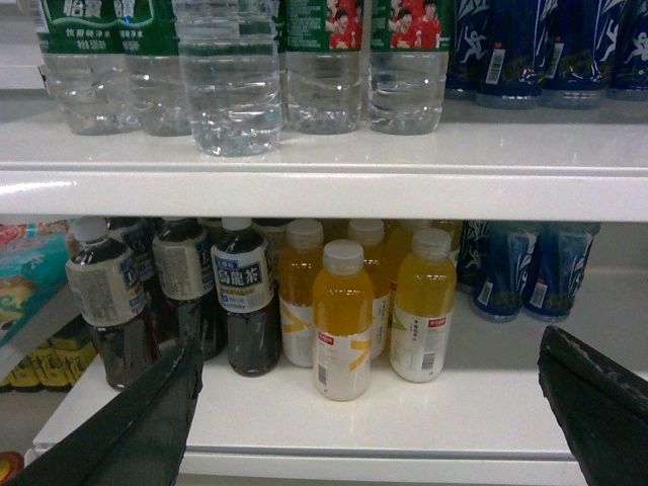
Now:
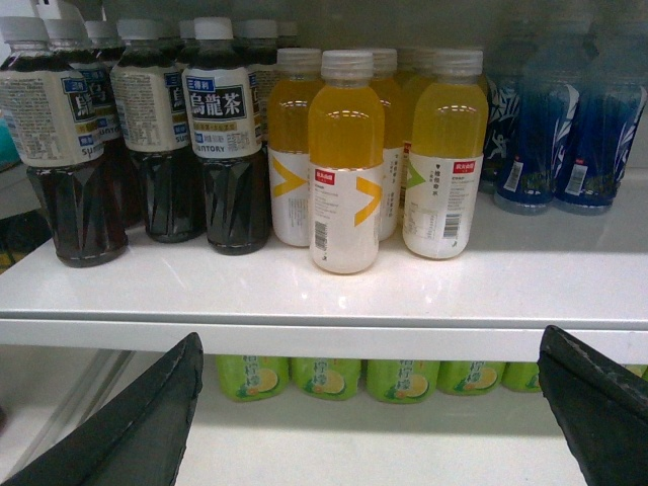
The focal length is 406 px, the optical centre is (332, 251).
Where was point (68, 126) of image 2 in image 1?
[122, 295]
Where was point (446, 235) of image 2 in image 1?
[423, 368]
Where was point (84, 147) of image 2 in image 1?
[133, 306]
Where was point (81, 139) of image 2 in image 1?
[131, 301]
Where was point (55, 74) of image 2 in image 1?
[114, 261]
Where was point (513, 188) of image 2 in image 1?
[485, 302]
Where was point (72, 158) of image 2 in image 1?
[124, 318]
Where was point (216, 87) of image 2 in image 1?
[239, 267]
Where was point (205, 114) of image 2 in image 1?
[230, 284]
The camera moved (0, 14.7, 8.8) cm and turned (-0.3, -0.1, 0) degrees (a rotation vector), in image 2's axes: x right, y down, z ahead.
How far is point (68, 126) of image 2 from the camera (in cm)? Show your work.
In image 1: (122, 295)
Lens distortion: small
Without the rotation = (122, 295) rotated by (0.3, 0.1, 0) degrees = (123, 293)
Shift in y = 293 - 126 = 167 px
Pixels from centre = 293 - 251 = 42 px
Depth = (focal length * move down - pixels from centre * move ahead) / shift = (406 * 14.7 - 42 * 8.8) / 167 = (5968.2 - 369.6) / 167 = 5598.6 / 167 = 33.5 cm
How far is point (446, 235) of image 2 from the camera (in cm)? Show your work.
In image 1: (423, 368)
Lens distortion: small
Without the rotation = (423, 368) rotated by (0.3, 0.1, 0) degrees = (424, 366)
Shift in y = 366 - 235 = 131 px
Pixels from centre = 366 - 251 = 115 px
Depth = (focal length * move down - pixels from centre * move ahead) / shift = (406 * 14.7 - 115 * 8.8) / 131 = (5968.2 - 1012) / 131 = 4956.2 / 131 = 37.8 cm
